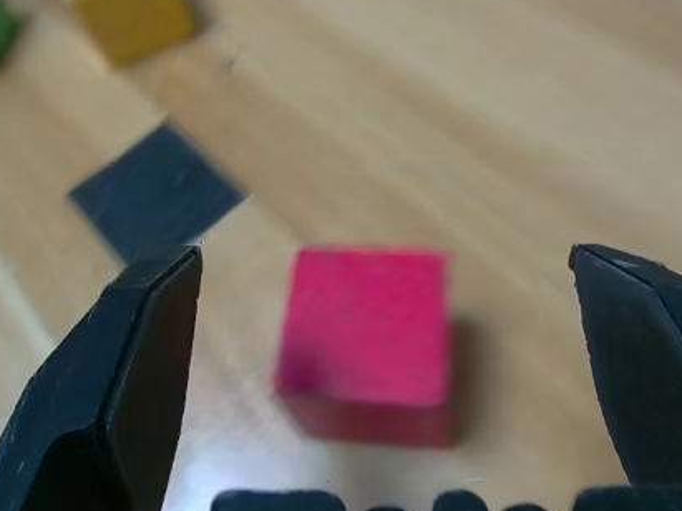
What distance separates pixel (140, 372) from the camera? ~9.0 centimeters
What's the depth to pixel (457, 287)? ~19.7 centimeters
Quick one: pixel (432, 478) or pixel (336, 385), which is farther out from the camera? pixel (432, 478)
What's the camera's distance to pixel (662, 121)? ~21.8 centimeters
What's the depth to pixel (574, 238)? ~20.0 centimeters
